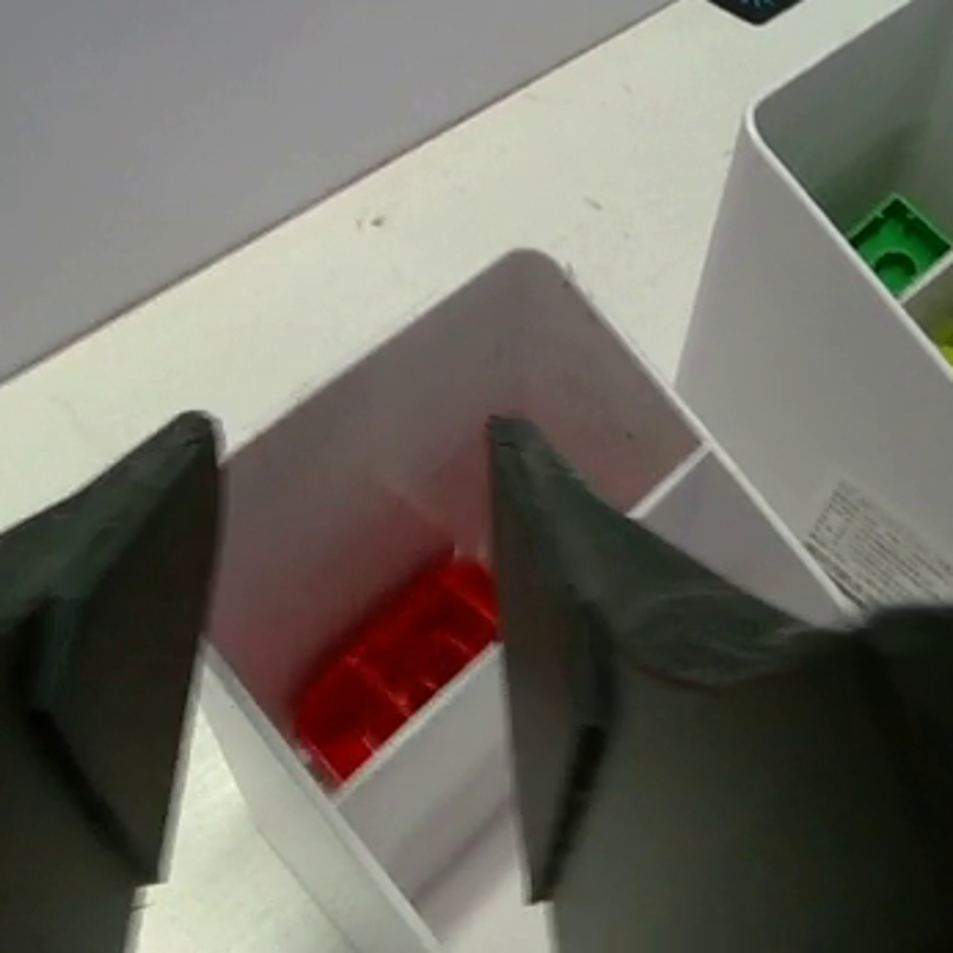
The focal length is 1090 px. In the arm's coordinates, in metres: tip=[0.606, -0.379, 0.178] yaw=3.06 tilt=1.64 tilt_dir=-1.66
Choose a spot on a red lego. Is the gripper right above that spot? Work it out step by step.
Red lego: pixel (431, 626)
Where the gripper would land: (370, 827)
Error right in the picture ≈ 0.014 m
Error up in the picture ≈ 0.027 m
Picture right, in the arm's axes = (cos(yaw), sin(yaw)) = (cos(3.06), sin(3.06)) = (-0.997, 0.082)
Picture up, in the arm's axes = (-sin(yaw), cos(yaw)) = (-0.082, -0.997)
Move = error right · picture right + error up · picture up = 0.014 · (-0.997, 0.082) + 0.027 · (-0.082, -0.997) = (-0.016, -0.026) m
New position = tip + move = (0.606, -0.379) + (-0.016, -0.026) = (0.590, -0.405) m
Distance to move = √((-0.016)² + (-0.026)²) = 0.031 m
Lined up (within 0.02 m)? 0.031 ≥ 0.02, so no
